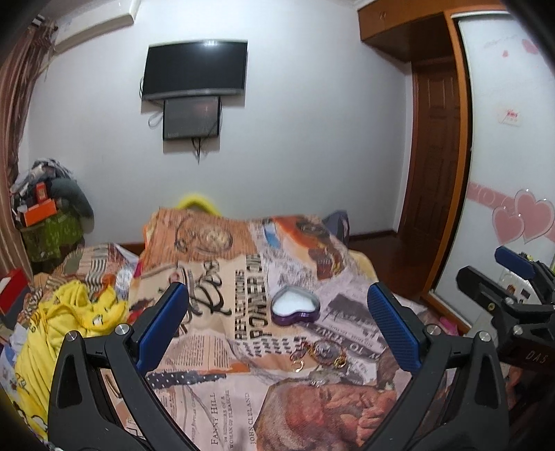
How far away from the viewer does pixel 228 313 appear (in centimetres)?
41.2

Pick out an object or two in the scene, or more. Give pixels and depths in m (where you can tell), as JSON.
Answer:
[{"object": "TV", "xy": [195, 69], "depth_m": 1.101}, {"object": "wooden door", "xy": [433, 156], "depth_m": 1.582}, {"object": "printed bedspread", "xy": [215, 350], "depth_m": 0.284}, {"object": "cluttered stand", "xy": [48, 222]}, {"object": "yellow garment", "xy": [62, 322]}, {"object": "purple heart-shaped tin", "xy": [295, 308], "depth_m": 0.413}]

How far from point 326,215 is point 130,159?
5.607ft

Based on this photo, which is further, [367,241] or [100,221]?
[367,241]

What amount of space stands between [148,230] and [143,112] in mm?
1027

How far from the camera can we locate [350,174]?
1.835 meters

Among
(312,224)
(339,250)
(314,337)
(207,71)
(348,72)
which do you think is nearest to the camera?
(314,337)

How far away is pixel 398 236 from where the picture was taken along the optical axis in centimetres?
216.9

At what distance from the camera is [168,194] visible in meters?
1.422

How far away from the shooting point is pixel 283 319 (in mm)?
384

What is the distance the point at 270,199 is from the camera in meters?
1.686

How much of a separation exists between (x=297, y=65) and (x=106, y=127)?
60.94 inches

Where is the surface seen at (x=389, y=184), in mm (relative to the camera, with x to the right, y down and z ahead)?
(1185, -422, 2031)

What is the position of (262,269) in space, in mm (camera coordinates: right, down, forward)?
(-41, 122, 554)

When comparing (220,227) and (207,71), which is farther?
(207,71)

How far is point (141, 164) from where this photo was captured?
1278 millimetres

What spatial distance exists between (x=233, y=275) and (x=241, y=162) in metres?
1.166

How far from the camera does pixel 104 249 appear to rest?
826mm
